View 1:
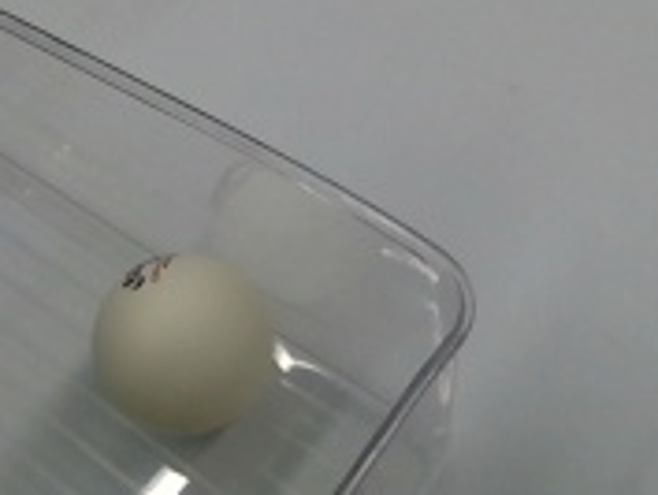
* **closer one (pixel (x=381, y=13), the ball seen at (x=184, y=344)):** the ball seen at (x=184, y=344)
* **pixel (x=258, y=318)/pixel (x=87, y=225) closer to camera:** pixel (x=258, y=318)
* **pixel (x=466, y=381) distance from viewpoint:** 8 inches
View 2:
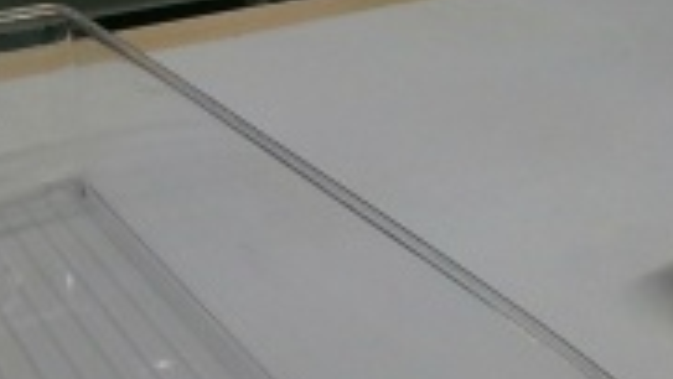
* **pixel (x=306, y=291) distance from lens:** 9 inches
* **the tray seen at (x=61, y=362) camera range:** 10 inches
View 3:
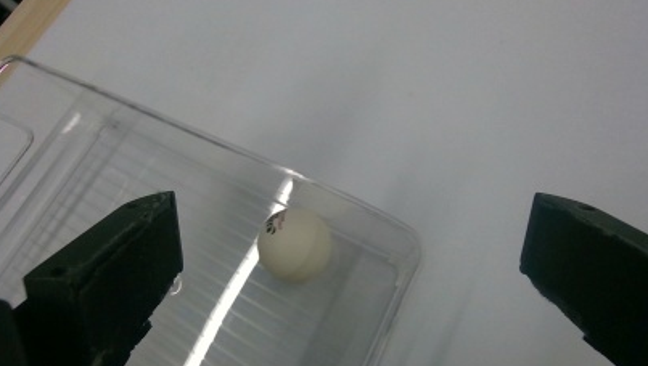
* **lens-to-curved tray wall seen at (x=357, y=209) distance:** 9 inches
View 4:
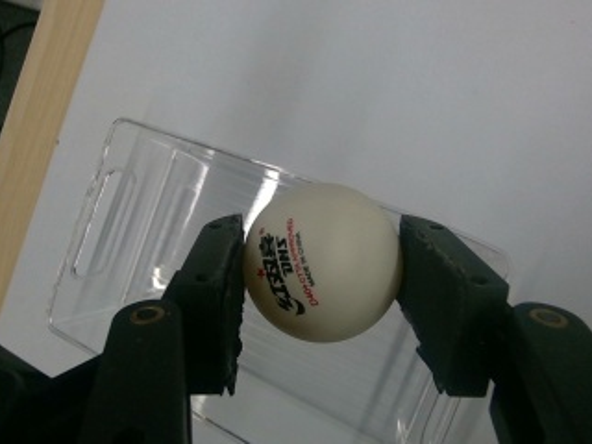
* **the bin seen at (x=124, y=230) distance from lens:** 14 inches
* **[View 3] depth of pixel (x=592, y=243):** 3 inches
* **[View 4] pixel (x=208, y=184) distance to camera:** 13 inches
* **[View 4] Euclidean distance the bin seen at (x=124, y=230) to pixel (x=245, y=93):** 6 inches
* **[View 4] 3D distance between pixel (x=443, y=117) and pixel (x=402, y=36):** 3 inches
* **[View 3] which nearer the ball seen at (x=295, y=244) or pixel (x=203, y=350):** the ball seen at (x=295, y=244)
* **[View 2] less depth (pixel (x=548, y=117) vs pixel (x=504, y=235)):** pixel (x=504, y=235)
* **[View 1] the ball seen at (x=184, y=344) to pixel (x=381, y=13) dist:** 6 inches
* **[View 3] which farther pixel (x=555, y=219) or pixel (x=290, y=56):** pixel (x=290, y=56)
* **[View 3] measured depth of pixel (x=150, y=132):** 11 inches
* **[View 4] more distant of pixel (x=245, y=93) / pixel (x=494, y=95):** pixel (x=245, y=93)
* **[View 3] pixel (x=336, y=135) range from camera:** 10 inches
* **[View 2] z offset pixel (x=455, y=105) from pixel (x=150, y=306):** 7 inches
